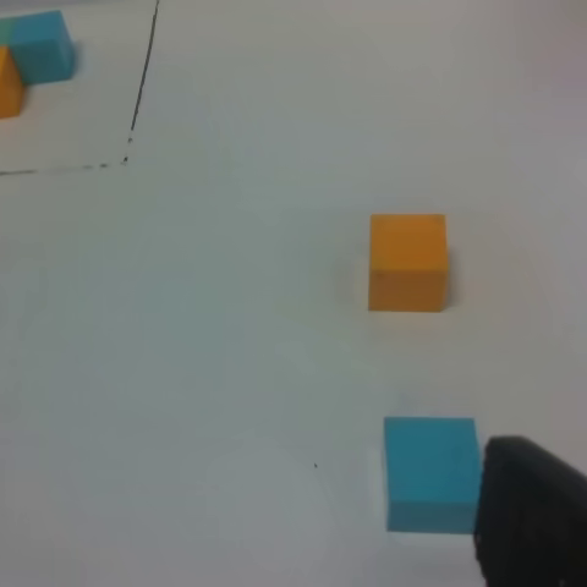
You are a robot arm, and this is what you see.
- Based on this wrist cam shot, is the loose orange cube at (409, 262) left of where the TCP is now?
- no
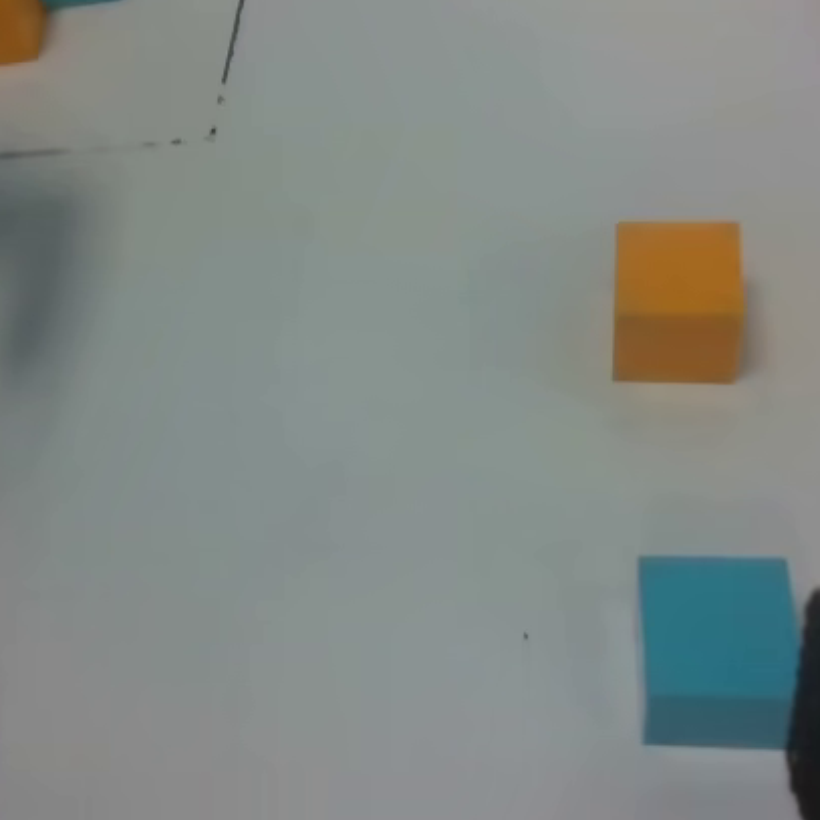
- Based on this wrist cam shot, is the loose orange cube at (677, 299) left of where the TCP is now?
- no
